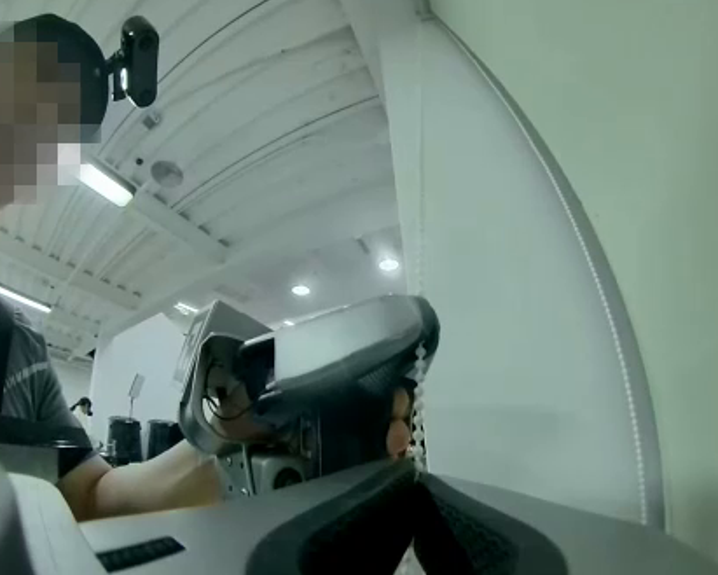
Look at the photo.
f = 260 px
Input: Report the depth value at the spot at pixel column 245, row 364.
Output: Roughly 0.163 m from the viewpoint.
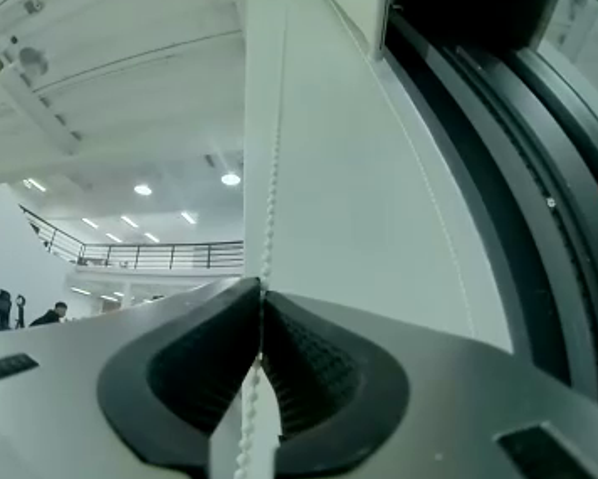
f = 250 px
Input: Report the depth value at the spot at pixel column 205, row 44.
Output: Roughly 1.055 m from the viewpoint.
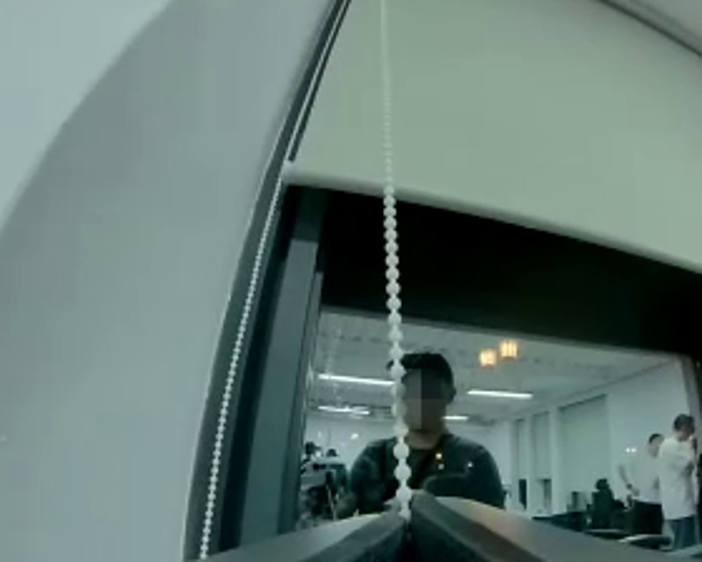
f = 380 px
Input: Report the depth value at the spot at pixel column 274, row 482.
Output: Roughly 0.287 m from the viewpoint.
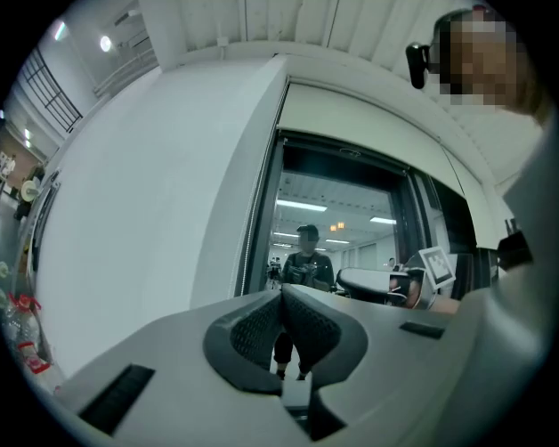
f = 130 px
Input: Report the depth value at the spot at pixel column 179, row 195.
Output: Roughly 0.197 m from the viewpoint.
